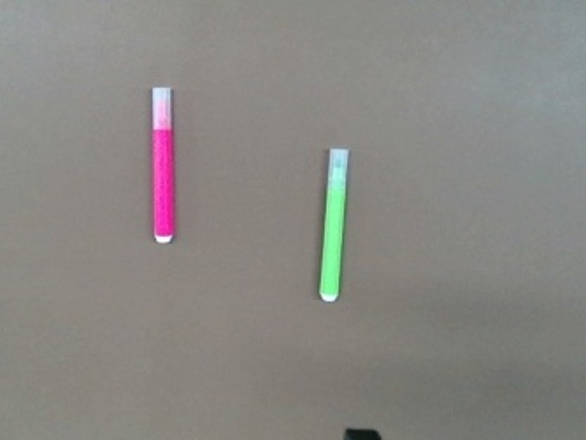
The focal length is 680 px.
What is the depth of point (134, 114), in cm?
58.4
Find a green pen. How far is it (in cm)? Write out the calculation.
Position in the image: (337, 160)
Edge pixels: (328, 300), (339, 150)
Span in the image = sqrt((339 - 328)^2 + (300 - 150)^2) = 150 px
Real span ≈ 13.1 cm
Distance from the camera = focal length * real span / span in the image = 680 * 13.1 / 150 = 59.4 cm
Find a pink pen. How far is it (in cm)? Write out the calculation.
Position in the image: (162, 95)
Edge pixels: (164, 88), (164, 242)
Span in the image = 242 - 88 = 154 px
Real span ≈ 13.2 cm
Distance from the camera = focal length * real span / span in the image = 680 * 13.2 / 154 = 58.3 cm
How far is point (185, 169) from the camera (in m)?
0.589
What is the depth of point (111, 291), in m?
0.606
